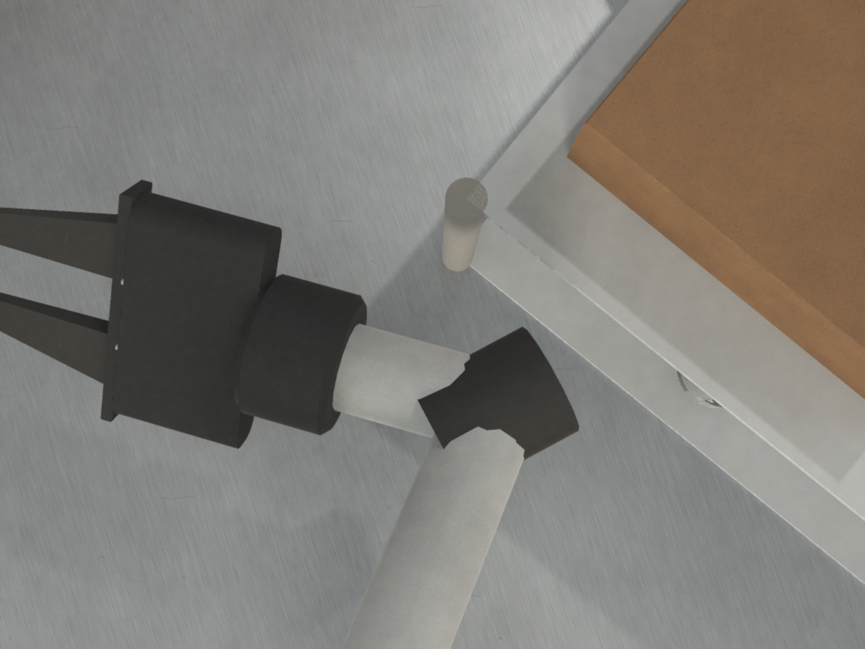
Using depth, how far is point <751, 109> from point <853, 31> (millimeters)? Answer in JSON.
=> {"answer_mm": 57}
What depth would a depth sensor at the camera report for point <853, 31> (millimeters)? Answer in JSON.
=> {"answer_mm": 494}
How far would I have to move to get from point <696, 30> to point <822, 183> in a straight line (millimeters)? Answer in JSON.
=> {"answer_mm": 86}
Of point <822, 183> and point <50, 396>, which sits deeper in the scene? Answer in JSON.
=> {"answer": "point <50, 396>"}
